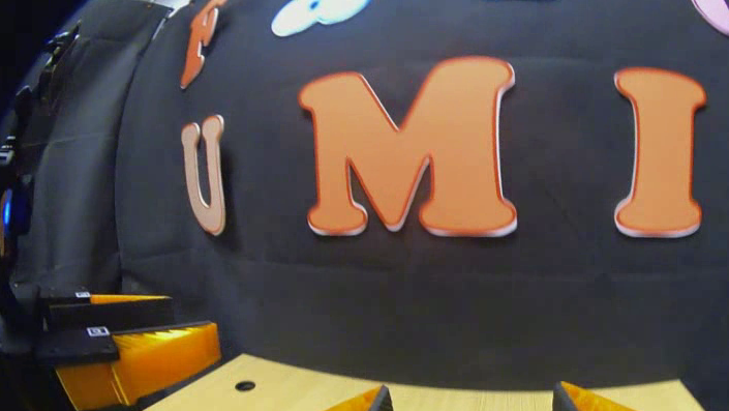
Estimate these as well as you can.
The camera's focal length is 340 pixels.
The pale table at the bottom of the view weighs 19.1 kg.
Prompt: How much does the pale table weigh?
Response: The pale table weighs 19.1 kg.

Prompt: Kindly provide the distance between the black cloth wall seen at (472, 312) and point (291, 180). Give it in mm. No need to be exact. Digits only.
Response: 423

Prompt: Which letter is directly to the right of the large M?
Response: The letter I is directly to the right of the M.

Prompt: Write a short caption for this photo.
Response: Orange letters on a dark backdrop

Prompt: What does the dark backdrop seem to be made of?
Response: Black cloth or fabric

